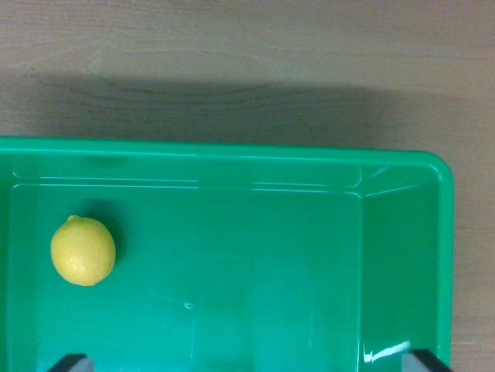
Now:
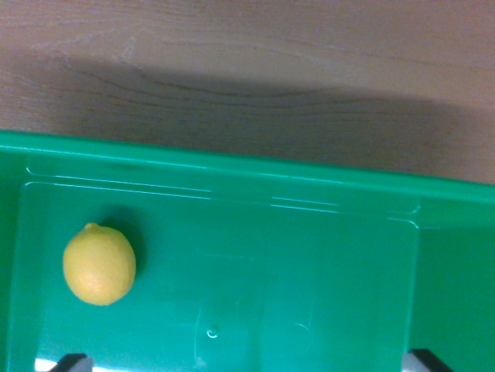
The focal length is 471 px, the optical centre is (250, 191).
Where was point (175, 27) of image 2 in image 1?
[135, 39]
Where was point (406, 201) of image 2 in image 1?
[338, 172]
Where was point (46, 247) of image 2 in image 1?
[36, 241]
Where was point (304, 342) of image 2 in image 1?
[270, 307]
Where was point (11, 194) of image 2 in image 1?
[1, 196]
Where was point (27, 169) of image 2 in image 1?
[14, 173]
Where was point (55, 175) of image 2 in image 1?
[39, 177]
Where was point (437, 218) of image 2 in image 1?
[374, 187]
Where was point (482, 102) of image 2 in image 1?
[409, 85]
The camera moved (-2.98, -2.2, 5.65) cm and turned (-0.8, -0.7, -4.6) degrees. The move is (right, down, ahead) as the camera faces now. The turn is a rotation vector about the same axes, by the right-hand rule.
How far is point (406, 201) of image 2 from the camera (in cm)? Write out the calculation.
Match in image 1: (338, 172)
Lens distortion: small
Corrected for the turn = (338, 172) rotated by (0.8, 0.7, 4.6) degrees = (346, 173)
Parallax in x = 346 − 406 = -60 px
Pixels from centre = 346 − 250 = 96 px
Depth = (focal length × move right − pixels from centre × move ahead) ÷ parallax = (471 × (-2.98) − 96 × 5.65) ÷ (-60) = (-1403.58 − 542.4) ÷ (-60) = -1945.98 ÷ (-60) = 32.4 cm
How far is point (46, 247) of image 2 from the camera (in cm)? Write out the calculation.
Match in image 1: (36, 241)
Lens distortion: small
Corrected for the turn = (36, 241) rotated by (0.8, 0.7, 4.6) degrees = (40, 217)
Parallax in y = 217 − 247 = -30 px
Pixels from centre = 217 − 191 = 26 px
Depth = (focal length × move down − pixels from centre × move ahead) ÷ parallax = (471 × (-2.2) − 26 × 5.65) ÷ (-30) = (-1036.2 − 146.9) ÷ (-30) = -1183.1 ÷ (-30) = 39.4 cm
